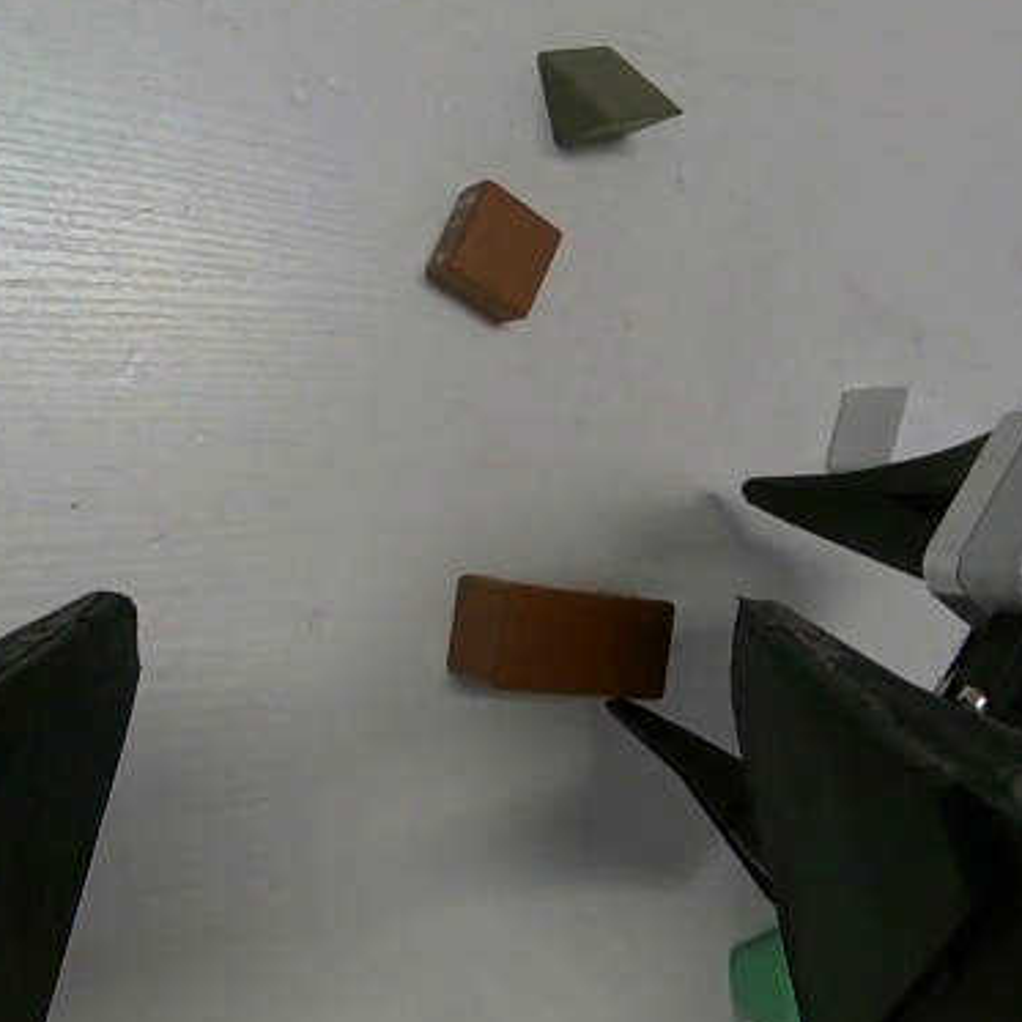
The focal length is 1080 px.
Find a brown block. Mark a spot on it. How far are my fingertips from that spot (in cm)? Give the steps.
Where the fingertips would meet: pixel (428, 622), depth ~ 14.9 cm
Brown block: pixel (521, 639), depth ~ 29.7 cm
Forward = object depth - fingertip depth = 29.7 - 14.9 = 14.8 cm
Right of the fingertips ~ 2.1 cm
Down from the fingertips ~ 2.1 cm
Straight-line distance = sqrt(forward**2 + right**2 + down**2) = sqrt(14.8**2 + 2.1**2 + 2.1**2) = 15.1 cm
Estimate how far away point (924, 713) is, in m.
0.10
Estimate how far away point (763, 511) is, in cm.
38.0
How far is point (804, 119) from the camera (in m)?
0.38
